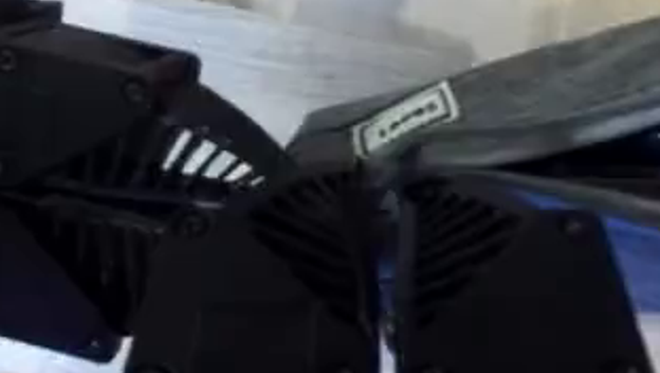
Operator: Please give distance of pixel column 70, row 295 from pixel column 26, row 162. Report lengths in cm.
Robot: ~3.9 centimetres
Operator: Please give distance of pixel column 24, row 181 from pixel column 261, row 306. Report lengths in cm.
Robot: ~10.9 centimetres
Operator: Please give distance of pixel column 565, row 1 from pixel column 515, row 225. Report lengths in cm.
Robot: ~19.7 centimetres
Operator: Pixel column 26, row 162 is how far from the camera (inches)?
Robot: ~8.4 inches
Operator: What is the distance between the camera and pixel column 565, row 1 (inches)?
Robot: ~12.2 inches
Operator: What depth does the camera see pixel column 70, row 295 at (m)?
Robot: ~0.222 metres
